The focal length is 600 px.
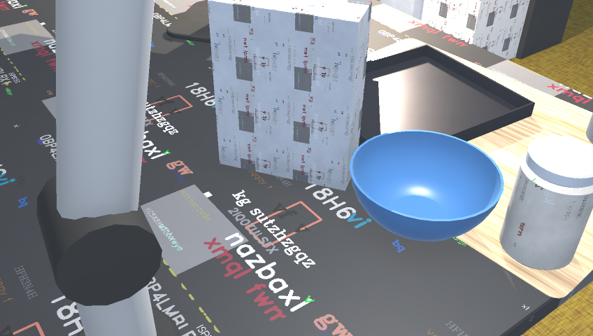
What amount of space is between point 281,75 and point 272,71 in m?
0.01

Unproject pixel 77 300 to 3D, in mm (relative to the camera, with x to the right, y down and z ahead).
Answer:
(-151, 91, 414)

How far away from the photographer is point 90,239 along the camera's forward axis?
392 mm

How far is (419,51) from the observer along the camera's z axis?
3.403 feet

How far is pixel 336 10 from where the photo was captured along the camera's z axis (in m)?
0.64

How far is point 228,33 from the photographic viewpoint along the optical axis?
67.3cm

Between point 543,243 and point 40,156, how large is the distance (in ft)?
2.05

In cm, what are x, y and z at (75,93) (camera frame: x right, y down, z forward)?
(-13.0, -4.4, 35.5)

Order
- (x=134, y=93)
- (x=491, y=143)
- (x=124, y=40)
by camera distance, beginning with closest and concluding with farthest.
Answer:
1. (x=124, y=40)
2. (x=134, y=93)
3. (x=491, y=143)

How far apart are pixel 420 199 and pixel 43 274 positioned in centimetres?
43.2

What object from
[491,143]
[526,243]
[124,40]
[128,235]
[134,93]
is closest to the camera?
[124,40]

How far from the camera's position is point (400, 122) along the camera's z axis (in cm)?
87.3

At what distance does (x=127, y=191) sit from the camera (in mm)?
403

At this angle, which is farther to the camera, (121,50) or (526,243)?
(526,243)

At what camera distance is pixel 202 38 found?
1.08 metres

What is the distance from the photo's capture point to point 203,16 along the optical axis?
3.803 ft

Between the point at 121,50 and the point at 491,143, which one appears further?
the point at 491,143

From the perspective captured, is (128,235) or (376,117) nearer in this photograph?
(128,235)

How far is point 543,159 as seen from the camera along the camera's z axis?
1.924 feet

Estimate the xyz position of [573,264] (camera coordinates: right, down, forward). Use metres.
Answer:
(0.298, 0.104, 0.650)

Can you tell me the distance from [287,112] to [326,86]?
64mm

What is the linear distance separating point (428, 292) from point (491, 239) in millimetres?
117

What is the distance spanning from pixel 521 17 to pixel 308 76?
88.01 inches
